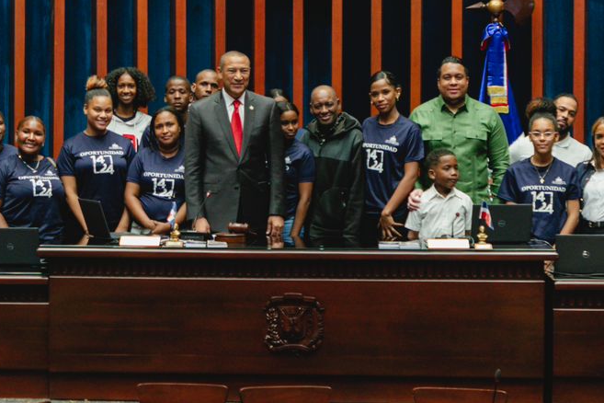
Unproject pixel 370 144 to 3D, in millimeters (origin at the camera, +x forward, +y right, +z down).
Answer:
(7036, 367, -305)

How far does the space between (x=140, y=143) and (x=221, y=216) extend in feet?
3.04

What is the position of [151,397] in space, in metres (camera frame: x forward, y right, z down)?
(5.29, -0.62, 0.80)

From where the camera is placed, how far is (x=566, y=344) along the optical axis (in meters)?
5.85

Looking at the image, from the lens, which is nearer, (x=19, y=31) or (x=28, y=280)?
(x=28, y=280)

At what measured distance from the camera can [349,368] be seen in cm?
586

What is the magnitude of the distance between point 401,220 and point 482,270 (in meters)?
1.75

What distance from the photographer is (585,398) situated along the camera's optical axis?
588cm

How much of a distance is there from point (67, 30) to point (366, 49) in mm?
2115

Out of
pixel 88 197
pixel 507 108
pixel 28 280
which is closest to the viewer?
pixel 28 280

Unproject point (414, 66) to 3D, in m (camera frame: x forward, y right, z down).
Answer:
(8.94, 0.76, -0.92)

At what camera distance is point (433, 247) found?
587 cm

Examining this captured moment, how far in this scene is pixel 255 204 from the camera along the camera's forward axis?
21.0 feet

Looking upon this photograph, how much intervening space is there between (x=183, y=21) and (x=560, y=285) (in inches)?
163

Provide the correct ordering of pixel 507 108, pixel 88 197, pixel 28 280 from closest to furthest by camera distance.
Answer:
pixel 28 280
pixel 88 197
pixel 507 108

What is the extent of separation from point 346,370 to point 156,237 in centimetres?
106

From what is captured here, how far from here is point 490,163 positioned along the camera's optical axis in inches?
279

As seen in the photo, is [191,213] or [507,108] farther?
[507,108]

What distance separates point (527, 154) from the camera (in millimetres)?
7617

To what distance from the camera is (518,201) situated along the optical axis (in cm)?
685

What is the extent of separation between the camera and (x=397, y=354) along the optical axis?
19.2 ft

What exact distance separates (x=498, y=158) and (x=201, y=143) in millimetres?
1684

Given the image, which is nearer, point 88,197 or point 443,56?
point 88,197
